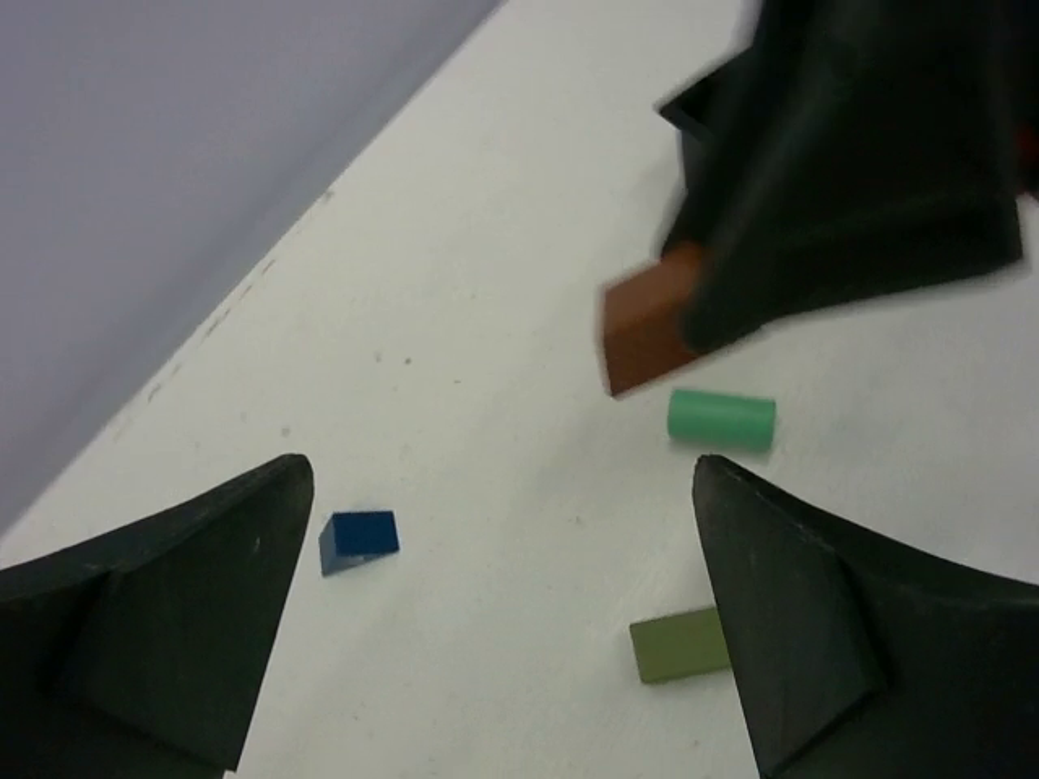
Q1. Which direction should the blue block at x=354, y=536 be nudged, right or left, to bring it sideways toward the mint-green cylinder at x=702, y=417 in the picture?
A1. right

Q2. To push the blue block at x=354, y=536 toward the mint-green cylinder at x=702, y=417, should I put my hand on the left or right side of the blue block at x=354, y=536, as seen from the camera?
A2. left

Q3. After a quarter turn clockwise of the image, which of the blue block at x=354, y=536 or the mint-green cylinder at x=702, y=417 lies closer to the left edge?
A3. the blue block

